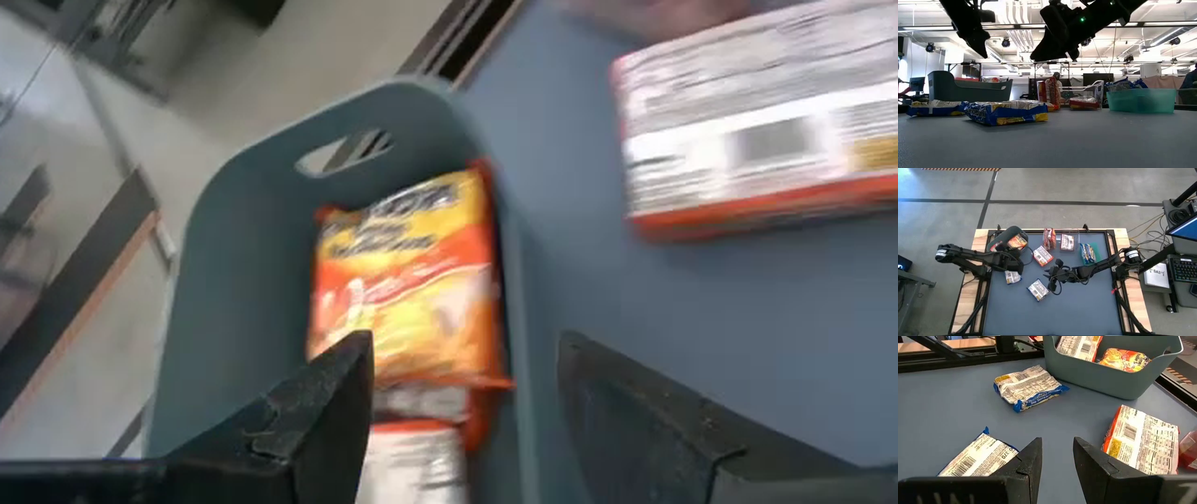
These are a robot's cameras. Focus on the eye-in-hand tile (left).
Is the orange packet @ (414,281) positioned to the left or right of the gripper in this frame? Left
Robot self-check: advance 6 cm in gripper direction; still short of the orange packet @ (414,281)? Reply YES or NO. YES
